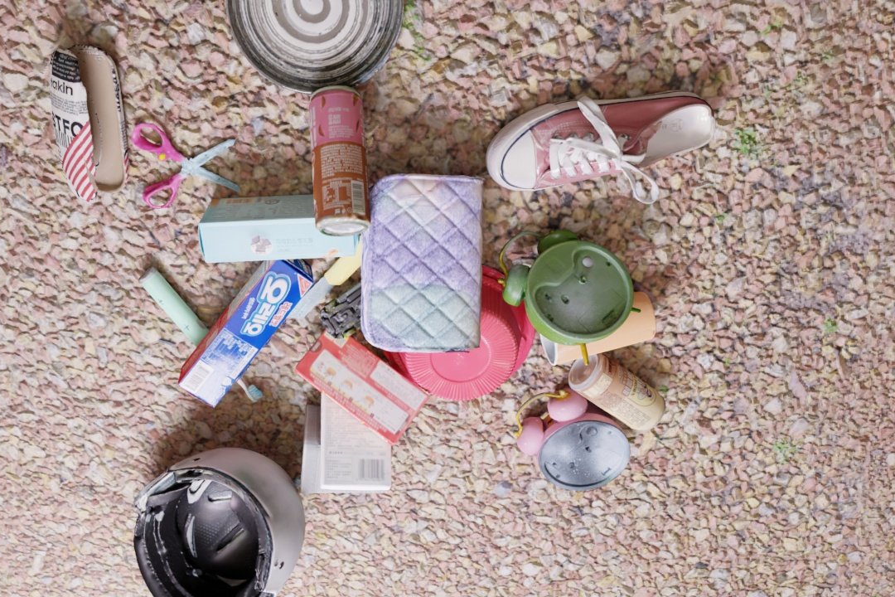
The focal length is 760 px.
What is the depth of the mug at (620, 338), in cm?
90.9
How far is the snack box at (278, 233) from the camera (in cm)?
85.6
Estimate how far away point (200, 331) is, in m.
0.94
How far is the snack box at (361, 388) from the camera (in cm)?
93.0
